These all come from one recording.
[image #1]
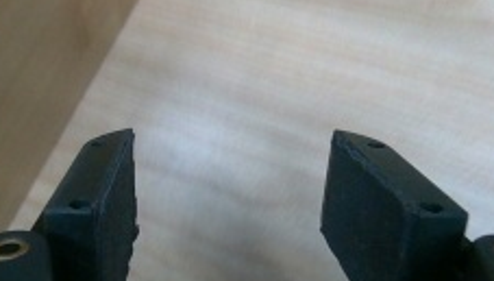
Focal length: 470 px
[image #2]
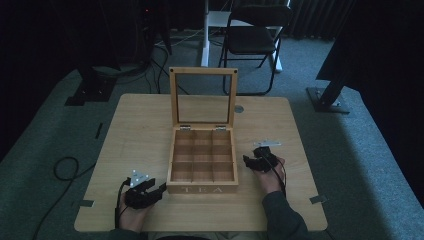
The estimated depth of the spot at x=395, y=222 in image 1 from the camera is 7.7 centimeters.
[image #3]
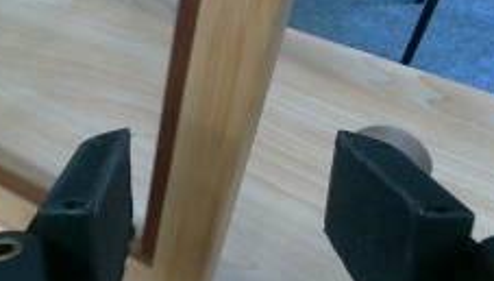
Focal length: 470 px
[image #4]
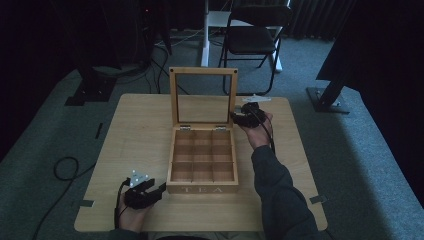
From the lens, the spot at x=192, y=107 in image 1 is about 14.8 centimeters away.
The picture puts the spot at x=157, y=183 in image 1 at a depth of 13.6 centimeters.
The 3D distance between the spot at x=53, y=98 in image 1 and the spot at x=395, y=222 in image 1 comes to 9.8 centimeters.
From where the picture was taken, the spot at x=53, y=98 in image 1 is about 13.0 centimeters away.
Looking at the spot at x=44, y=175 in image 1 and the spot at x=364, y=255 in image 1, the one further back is the spot at x=44, y=175 in image 1.
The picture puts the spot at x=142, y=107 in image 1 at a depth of 14.7 centimeters.
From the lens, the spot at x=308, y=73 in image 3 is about 34.0 centimeters away.
